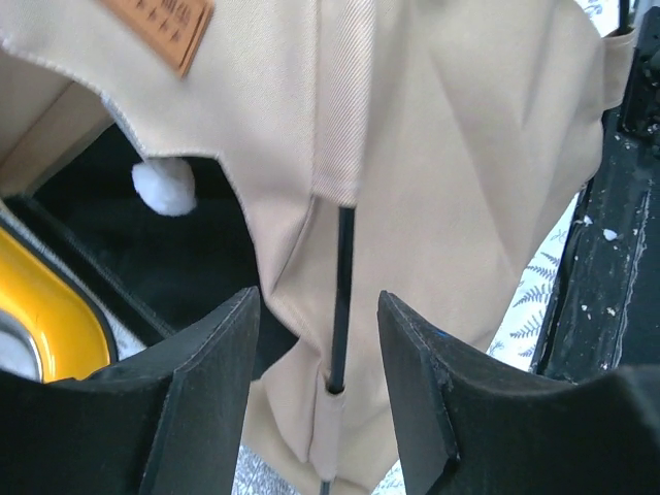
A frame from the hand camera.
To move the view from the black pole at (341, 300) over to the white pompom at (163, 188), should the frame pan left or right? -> left
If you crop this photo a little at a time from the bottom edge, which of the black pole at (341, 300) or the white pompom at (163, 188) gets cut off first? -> the black pole
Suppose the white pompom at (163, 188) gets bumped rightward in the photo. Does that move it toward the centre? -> yes
